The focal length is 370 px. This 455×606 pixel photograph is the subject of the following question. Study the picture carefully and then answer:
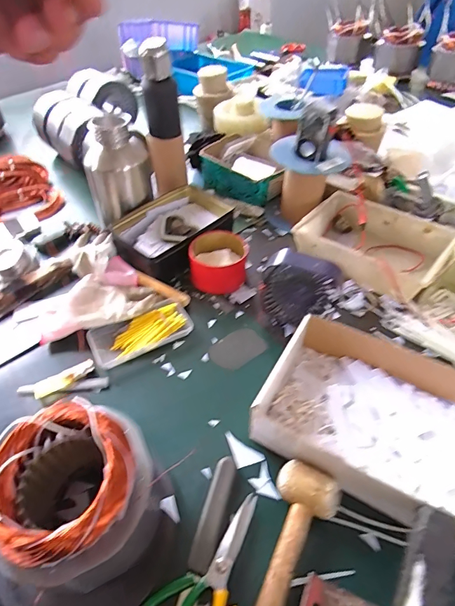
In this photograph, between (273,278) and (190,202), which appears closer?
(273,278)

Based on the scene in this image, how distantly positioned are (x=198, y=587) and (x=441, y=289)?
57.9cm

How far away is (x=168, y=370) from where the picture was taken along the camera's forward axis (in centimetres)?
56.1

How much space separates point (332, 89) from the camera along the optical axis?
3.847ft

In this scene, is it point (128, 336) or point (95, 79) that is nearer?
point (128, 336)

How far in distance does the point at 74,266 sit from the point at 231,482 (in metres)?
0.485

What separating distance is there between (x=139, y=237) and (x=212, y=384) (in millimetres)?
329

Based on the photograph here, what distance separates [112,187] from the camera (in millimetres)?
708

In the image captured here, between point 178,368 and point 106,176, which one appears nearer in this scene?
point 178,368

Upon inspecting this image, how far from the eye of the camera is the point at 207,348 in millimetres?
588

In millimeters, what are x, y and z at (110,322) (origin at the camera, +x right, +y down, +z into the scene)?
(-189, 31, 586)

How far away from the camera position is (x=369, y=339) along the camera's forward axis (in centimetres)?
50.7

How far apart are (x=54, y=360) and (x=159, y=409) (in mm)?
190

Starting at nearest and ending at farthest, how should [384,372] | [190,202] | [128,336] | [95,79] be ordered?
[384,372]
[128,336]
[190,202]
[95,79]

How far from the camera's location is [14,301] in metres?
0.641

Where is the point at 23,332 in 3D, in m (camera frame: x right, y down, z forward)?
(-0.342, 0.050, 0.603)

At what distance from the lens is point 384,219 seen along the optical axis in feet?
2.393

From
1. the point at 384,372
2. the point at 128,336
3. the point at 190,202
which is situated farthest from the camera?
the point at 190,202

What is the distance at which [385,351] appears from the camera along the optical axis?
50.1cm

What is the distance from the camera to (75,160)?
37.56 inches

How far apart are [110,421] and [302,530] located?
0.231 metres

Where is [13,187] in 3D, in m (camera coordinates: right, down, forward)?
(-0.540, -0.290, 0.900)

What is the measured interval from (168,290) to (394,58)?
49.69 inches
